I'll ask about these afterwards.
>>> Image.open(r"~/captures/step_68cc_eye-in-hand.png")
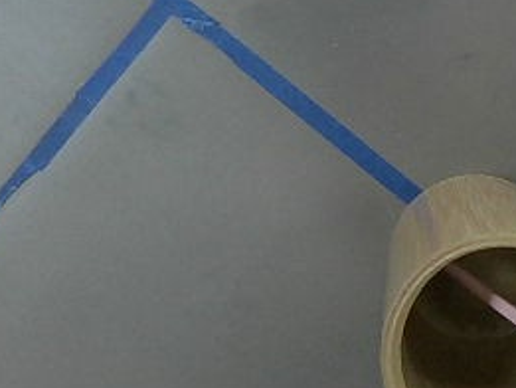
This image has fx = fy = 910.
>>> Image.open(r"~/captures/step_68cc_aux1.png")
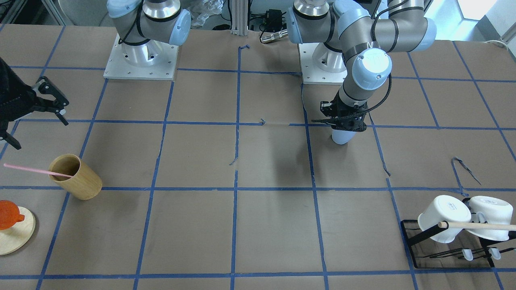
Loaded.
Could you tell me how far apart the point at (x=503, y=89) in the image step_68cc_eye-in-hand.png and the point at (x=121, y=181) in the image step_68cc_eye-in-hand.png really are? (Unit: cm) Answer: 18.3
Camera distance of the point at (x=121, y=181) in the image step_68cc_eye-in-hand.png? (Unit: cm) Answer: 44.4
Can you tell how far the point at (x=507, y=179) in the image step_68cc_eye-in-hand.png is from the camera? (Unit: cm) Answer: 41.4
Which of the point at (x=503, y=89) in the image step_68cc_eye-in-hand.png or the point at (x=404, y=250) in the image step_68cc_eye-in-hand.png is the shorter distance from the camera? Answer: point at (x=404, y=250) in the image step_68cc_eye-in-hand.png
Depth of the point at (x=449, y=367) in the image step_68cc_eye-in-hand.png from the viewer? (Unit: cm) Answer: 38.3
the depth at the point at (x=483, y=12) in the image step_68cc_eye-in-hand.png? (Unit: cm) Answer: 40.3
